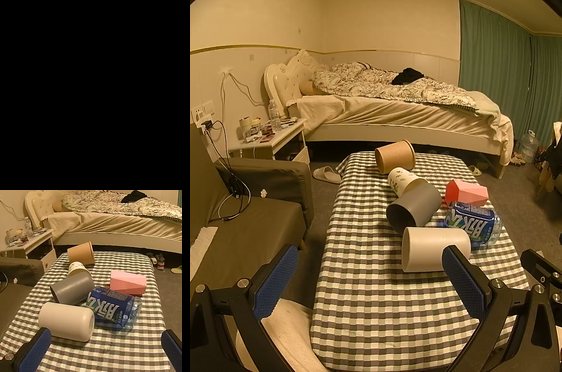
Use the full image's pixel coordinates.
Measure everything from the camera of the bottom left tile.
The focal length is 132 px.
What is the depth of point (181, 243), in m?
1.12
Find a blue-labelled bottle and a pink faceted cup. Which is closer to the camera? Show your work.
Blue-labelled bottle: pixel (113, 309), depth ≈ 25.9 cm
Pink faceted cup: pixel (128, 282), depth ≈ 33.3 cm
Depths: 25.9 < 33.3
Closer to the camera: blue-labelled bottle
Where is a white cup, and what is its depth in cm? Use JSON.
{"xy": [66, 320], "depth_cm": 23.1}
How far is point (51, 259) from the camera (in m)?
1.32
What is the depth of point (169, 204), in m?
1.34
